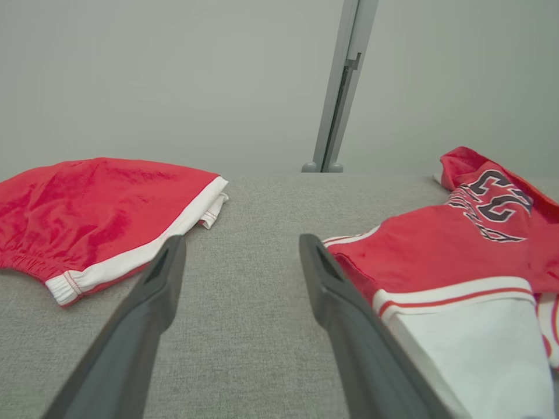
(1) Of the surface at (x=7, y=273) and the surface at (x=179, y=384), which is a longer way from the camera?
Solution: surface at (x=7, y=273)
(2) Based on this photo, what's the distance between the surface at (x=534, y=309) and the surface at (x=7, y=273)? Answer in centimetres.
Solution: 40.5
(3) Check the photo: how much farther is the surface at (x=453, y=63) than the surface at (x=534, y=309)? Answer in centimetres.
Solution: 49.4
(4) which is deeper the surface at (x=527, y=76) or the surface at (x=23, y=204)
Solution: surface at (x=527, y=76)
